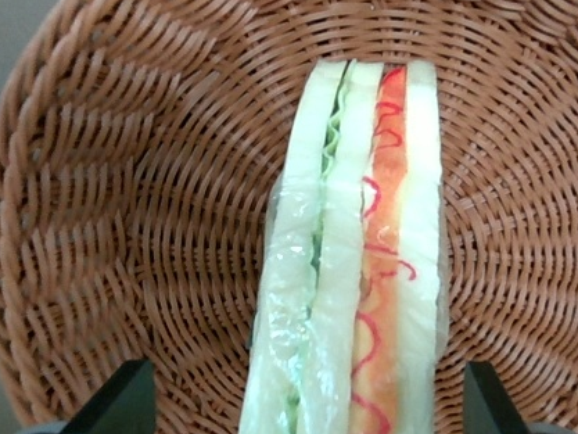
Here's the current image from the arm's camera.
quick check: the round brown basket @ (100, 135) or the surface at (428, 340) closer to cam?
the surface at (428, 340)
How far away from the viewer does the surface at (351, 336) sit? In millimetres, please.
142 millimetres
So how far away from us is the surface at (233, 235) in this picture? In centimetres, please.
24 centimetres
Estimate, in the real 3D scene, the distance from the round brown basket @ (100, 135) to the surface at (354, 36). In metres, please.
0.11 metres
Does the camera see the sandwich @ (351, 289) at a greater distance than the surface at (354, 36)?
no
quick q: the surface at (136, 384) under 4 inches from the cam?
no
